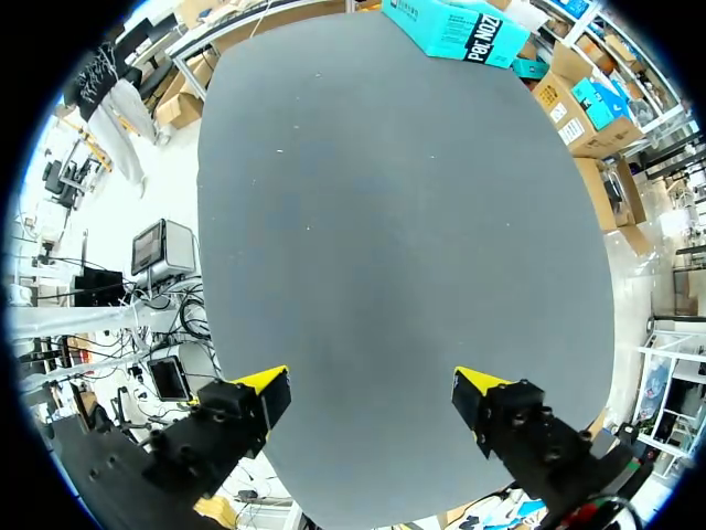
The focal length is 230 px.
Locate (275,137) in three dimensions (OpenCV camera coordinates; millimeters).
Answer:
(-134, -207, 269)

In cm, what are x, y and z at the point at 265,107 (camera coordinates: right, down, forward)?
(-16.8, -28.4, 27.3)

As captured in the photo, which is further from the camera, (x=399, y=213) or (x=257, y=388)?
(x=399, y=213)

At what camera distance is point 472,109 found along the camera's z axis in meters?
0.28

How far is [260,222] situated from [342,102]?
0.22m

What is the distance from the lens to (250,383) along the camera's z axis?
0.258 feet

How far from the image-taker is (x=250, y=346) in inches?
9.94

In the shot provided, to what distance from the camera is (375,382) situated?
0.25 meters

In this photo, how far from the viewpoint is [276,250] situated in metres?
0.26

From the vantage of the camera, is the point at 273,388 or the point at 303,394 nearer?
the point at 273,388

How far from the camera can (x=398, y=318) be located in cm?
25.8

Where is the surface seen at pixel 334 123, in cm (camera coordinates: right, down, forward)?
(-4.7, -22.4, 27.2)

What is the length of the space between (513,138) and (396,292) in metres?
0.33

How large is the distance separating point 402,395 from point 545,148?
48.3 cm

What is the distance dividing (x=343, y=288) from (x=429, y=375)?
0.15m

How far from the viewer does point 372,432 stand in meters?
0.25

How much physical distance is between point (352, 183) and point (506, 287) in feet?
0.78

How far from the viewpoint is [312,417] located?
24.9cm

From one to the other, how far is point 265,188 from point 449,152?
253 millimetres

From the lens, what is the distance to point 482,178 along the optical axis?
27.1 centimetres
